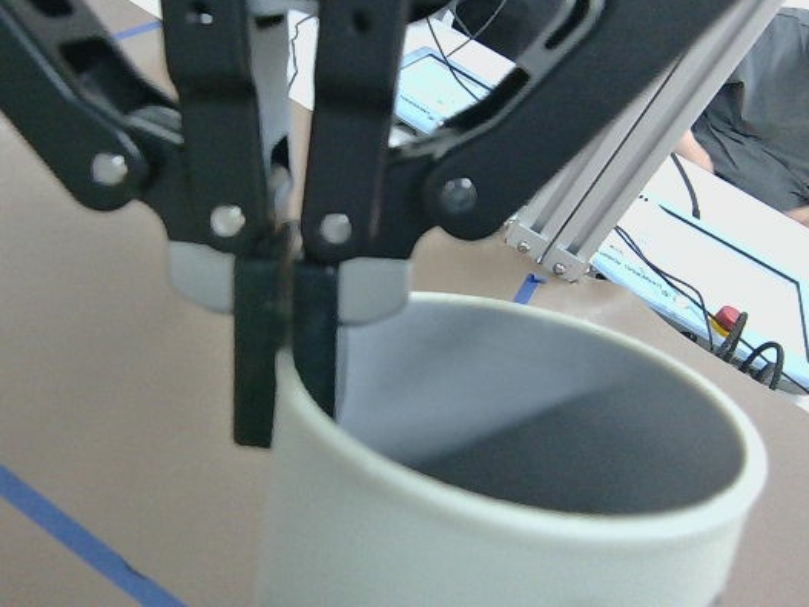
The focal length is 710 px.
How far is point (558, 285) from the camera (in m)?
0.560
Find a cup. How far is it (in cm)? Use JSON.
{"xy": [516, 454], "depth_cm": 15.4}
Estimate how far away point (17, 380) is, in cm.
33.5
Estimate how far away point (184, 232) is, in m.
0.118
